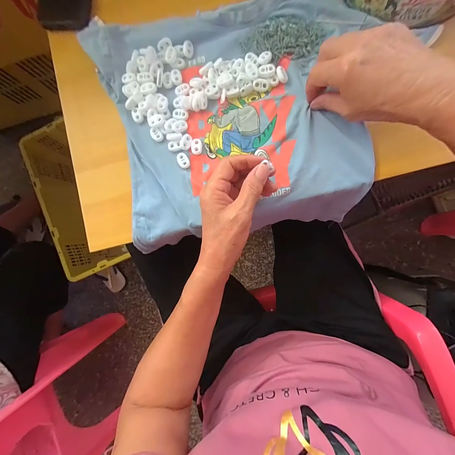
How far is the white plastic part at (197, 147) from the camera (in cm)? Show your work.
Edges: (196, 138), (196, 155)
True size ≈ 2.3 cm
Size in pixels = 155 - 138 = 17 px
Focal length ≈ 210 px
Depth = focal length × true size / size in pixels = 210 × 2.3 / 17 = 28.4 cm
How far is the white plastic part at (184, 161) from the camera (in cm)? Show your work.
Edges: (183, 152), (183, 169)
True size ≈ 2.3 cm
Size in pixels = 169 - 152 = 17 px
Depth = focal length × true size / size in pixels = 210 × 2.3 / 17 = 28.4 cm
